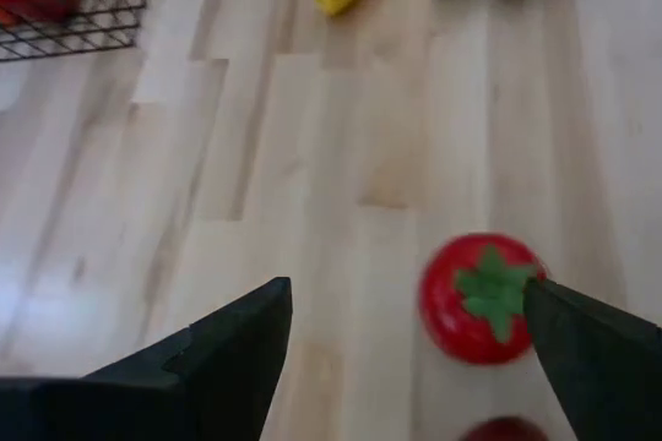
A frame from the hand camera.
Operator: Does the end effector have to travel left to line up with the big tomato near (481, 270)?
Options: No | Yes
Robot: No
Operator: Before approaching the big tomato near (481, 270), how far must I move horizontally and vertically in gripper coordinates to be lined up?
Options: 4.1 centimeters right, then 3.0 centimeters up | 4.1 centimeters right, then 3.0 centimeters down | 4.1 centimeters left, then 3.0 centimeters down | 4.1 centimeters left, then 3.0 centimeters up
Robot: 4.1 centimeters right, then 3.0 centimeters down
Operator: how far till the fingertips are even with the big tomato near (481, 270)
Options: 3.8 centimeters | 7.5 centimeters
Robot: 7.5 centimeters
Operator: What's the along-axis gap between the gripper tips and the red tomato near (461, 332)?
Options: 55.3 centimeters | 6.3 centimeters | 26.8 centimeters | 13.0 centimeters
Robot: 6.3 centimeters
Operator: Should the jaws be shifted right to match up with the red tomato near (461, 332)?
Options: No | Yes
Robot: Yes
